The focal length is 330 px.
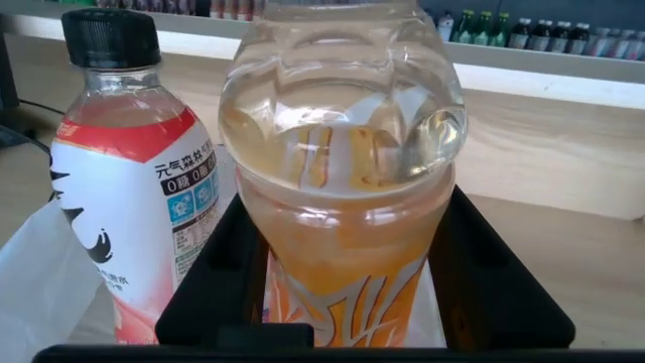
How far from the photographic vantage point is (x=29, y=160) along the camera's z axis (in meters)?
0.425

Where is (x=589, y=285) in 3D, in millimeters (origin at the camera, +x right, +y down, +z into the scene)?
(255, 97, 308)

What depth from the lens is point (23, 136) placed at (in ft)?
1.484

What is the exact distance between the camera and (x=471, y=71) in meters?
0.268

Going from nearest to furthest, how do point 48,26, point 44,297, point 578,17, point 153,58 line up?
point 153,58 < point 44,297 < point 48,26 < point 578,17

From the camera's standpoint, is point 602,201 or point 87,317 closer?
point 87,317

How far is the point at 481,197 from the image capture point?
41.9cm

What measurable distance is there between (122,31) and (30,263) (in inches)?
5.26

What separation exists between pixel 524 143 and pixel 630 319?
19.0cm

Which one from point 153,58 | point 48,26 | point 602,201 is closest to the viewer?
point 153,58

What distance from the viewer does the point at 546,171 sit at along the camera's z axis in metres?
0.388

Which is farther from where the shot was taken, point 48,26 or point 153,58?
point 48,26

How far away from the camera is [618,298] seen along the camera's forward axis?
0.972ft

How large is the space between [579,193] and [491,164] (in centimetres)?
11.2

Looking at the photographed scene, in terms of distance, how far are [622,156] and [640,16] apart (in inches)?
64.26

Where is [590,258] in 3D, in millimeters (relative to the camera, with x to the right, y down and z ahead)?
(281, 78, 338)

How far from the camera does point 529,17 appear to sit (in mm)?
1484

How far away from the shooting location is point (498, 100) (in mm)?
356

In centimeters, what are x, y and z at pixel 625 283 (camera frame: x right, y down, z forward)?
(29.2, 9.6, 31.2)

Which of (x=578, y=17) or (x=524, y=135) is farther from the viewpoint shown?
(x=578, y=17)

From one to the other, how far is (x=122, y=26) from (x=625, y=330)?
393 millimetres

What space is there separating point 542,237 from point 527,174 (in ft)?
0.254

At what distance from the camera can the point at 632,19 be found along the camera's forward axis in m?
1.416
